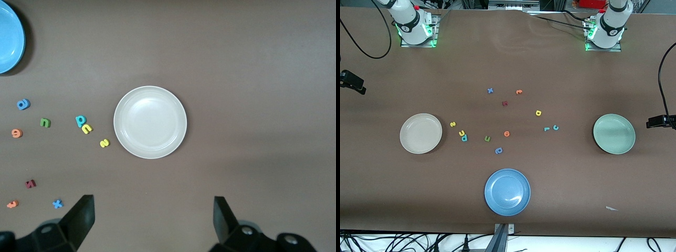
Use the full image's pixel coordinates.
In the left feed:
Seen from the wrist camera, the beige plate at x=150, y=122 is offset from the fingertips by 39 mm left.
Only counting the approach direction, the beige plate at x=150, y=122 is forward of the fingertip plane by 410 mm.
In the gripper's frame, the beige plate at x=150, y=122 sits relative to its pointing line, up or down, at 26 mm up.
